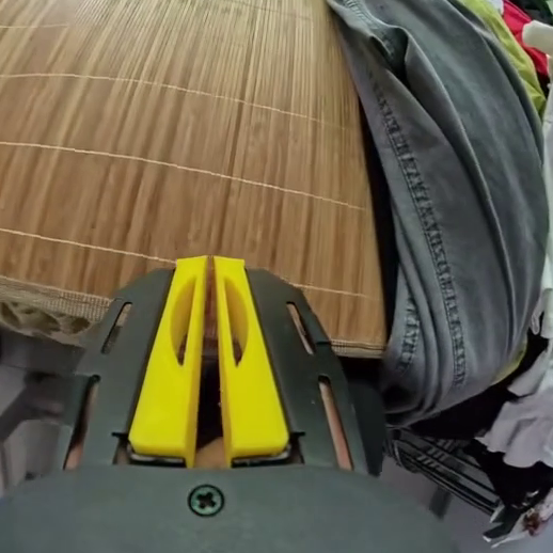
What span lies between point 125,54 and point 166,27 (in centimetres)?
5.1

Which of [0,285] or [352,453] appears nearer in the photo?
[352,453]

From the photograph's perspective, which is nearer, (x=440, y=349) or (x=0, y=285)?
(x=0, y=285)

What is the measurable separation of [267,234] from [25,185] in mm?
184

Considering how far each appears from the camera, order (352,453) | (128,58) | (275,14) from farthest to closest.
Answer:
(275,14) → (128,58) → (352,453)

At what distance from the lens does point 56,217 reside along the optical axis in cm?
16.5

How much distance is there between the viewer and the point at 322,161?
0.235m

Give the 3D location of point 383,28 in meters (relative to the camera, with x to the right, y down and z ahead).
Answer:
(0.102, -0.205, 0.196)

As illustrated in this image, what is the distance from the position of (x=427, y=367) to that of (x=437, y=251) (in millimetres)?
92

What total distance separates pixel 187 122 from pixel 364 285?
0.186 m

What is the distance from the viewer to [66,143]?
0.170 metres

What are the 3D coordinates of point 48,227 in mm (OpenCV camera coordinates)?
(-154, -34, 162)

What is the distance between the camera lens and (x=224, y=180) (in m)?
0.207

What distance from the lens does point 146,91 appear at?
19.2 centimetres

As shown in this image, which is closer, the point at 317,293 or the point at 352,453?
the point at 352,453

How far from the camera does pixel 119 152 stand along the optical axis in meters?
0.183

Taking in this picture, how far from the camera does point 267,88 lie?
0.227 m

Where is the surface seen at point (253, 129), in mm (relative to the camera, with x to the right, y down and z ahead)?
(-15, -115, 218)

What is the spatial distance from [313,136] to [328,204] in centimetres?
6.0

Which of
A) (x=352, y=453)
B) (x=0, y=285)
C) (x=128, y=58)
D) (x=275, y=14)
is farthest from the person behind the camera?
(x=275, y=14)

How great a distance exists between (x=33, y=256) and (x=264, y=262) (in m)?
0.164

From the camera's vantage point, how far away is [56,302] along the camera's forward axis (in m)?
0.163

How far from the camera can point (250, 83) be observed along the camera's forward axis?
0.222 meters
